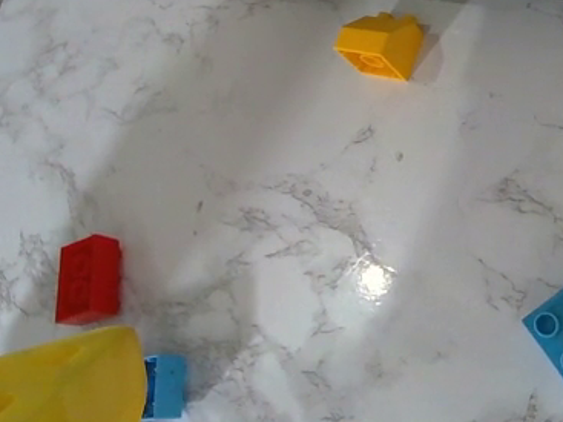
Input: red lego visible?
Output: yes
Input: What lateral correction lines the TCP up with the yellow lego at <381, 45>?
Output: right: 0.007 metres
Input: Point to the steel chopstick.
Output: steel chopstick not visible
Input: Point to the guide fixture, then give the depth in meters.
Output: guide fixture not visible
